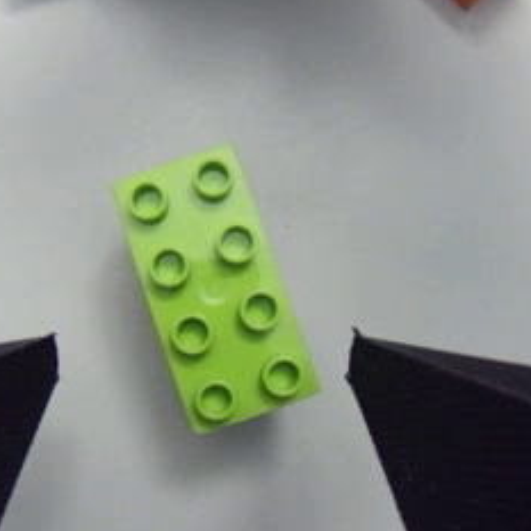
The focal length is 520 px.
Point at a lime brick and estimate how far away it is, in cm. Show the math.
Pixel: (213, 290)
Opposite edges: (172, 163), (256, 416)
Apparent size = sqrt((256 - 172)^2 + (416 - 163)^2) = 267 px
Physical size: about 6.2 cm
Distance = focal length * physical size / apparent size = 520 * 6.2 / 267 = 12.1 cm
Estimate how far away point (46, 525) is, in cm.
14.5
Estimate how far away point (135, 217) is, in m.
0.118
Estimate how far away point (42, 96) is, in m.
0.166
